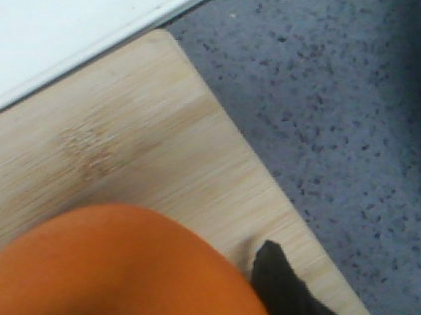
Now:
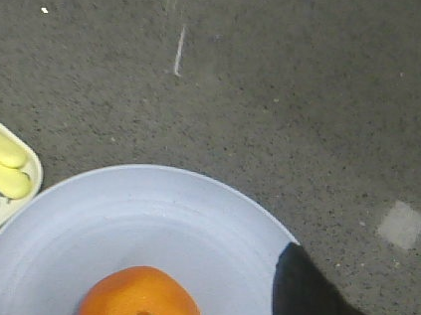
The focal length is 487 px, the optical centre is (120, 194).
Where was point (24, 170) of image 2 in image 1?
out of view
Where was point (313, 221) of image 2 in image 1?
out of view
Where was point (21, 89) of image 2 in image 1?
out of view
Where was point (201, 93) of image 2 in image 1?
out of view
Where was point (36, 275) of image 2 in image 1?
out of view
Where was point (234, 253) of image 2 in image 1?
out of view
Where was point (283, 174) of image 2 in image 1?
out of view
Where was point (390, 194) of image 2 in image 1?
out of view
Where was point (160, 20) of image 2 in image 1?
out of view
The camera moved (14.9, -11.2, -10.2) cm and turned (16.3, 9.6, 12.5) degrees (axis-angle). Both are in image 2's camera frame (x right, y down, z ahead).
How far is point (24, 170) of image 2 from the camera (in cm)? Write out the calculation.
Match in image 1: out of view, so can't triangulate
Estimated depth ≈ 36.1 cm
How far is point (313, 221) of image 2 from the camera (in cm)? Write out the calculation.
Match in image 1: out of view, so can't triangulate
Estimated depth ≈ 36.1 cm
